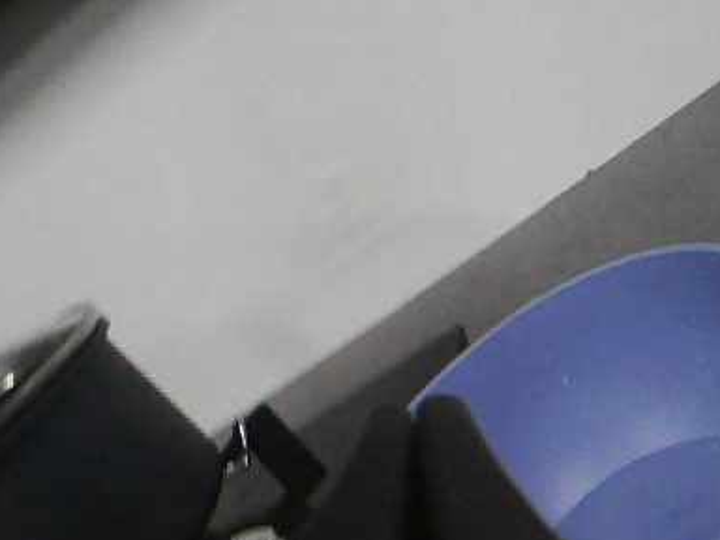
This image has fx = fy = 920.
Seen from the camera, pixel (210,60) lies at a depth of 0.577 m.
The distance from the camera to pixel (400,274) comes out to 0.625 m.
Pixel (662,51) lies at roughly 0.550 m from the camera.
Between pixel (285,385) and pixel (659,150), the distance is 0.307 m.
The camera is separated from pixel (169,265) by 0.635 m.
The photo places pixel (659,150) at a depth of 0.531 m.
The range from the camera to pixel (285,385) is 0.666 m.
